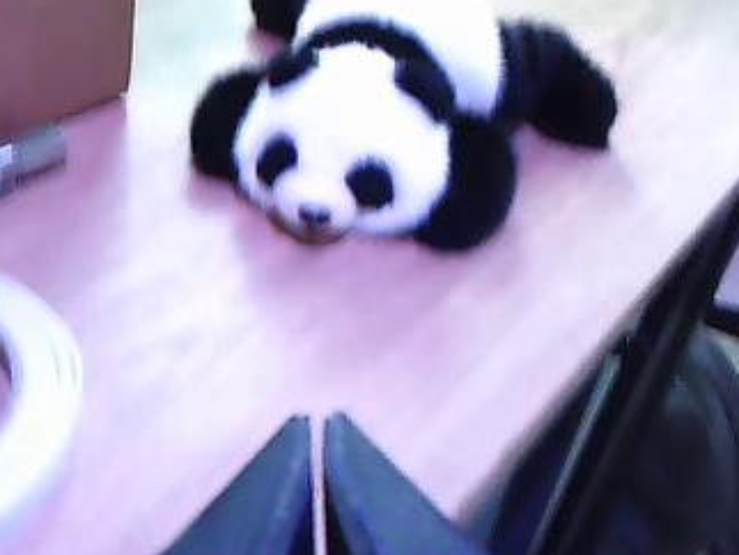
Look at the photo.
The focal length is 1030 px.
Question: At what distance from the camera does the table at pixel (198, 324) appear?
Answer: 332 mm.

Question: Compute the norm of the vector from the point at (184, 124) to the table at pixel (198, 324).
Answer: 124 mm.

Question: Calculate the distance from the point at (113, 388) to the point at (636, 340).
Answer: 401 mm.

